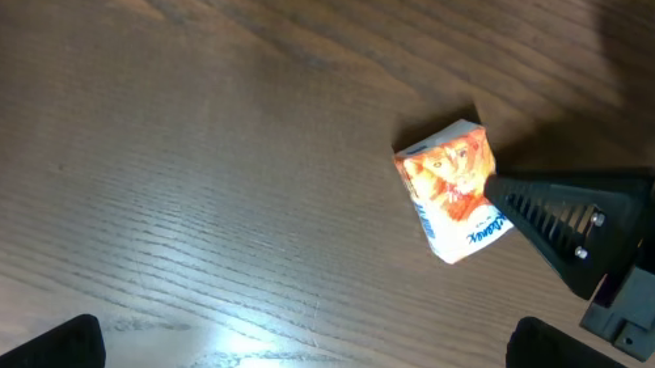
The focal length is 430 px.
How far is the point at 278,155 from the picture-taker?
265mm

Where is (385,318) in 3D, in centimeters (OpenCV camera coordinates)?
(3.9, 9.2, 29.1)

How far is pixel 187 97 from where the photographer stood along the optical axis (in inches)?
9.95

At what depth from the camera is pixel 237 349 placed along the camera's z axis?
281 millimetres

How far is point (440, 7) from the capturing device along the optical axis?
0.265 meters

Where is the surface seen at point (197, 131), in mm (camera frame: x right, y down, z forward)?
(-80, -32, 256)

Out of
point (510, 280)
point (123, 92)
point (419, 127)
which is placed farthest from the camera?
point (510, 280)

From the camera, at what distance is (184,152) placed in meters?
0.257

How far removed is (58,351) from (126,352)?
0.734 ft

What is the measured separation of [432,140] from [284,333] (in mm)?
158

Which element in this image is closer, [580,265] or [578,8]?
[580,265]

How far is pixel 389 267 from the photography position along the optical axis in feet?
0.938

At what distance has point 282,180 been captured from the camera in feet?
0.878

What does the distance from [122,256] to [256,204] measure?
0.091 meters

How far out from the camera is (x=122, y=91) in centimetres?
24.7

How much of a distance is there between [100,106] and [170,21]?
0.216 feet

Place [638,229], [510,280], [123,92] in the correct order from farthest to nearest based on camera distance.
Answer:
[510,280]
[123,92]
[638,229]

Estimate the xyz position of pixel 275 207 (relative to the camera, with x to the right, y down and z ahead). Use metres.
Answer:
(-0.033, 0.015, 0.270)

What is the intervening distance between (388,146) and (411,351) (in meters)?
0.145

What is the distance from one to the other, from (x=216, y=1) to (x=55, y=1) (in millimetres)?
92

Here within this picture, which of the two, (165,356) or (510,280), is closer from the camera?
(165,356)

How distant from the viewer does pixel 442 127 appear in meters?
0.276
